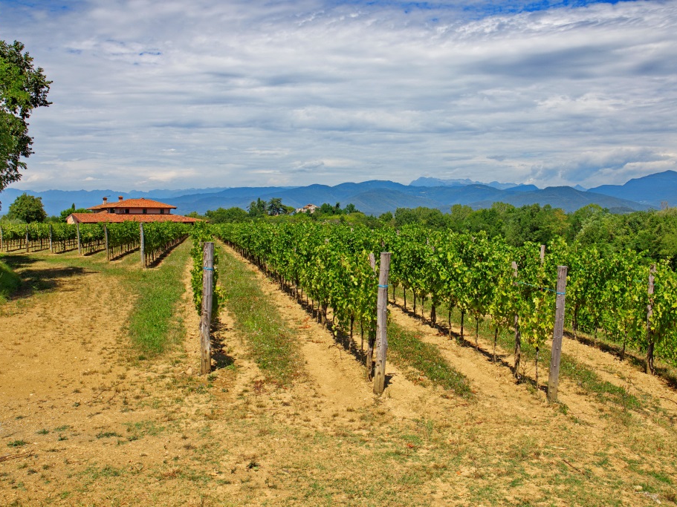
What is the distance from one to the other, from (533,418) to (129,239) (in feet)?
118

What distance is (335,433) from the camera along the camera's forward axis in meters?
8.73

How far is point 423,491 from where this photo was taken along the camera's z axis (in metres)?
6.76

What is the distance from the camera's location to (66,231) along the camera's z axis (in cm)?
4419

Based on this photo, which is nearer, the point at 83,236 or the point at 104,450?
the point at 104,450

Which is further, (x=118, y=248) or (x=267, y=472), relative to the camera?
(x=118, y=248)

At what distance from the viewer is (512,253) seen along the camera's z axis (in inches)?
750

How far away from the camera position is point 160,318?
16757mm

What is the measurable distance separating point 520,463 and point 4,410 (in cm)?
961

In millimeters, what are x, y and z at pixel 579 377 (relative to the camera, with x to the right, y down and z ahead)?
(6493, 3351, 12296)

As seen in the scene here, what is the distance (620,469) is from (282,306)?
1447cm

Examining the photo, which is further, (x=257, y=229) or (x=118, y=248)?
(x=118, y=248)

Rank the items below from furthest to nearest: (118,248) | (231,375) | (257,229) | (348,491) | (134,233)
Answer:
1. (118,248)
2. (134,233)
3. (257,229)
4. (231,375)
5. (348,491)

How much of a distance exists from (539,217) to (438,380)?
71.2 metres

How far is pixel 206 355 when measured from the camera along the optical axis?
38.0ft

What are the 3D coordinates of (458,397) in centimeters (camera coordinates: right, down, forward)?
(284, 340, 1074)

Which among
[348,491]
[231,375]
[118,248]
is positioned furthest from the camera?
[118,248]

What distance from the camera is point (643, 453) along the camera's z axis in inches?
326

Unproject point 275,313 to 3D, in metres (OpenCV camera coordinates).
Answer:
(-2.58, 2.46, 18.53)

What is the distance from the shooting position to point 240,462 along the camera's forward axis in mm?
7400

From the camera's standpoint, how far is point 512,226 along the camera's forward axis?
79.2 metres

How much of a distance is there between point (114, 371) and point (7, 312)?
7.61 m

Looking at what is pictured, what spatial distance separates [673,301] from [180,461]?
41.8ft
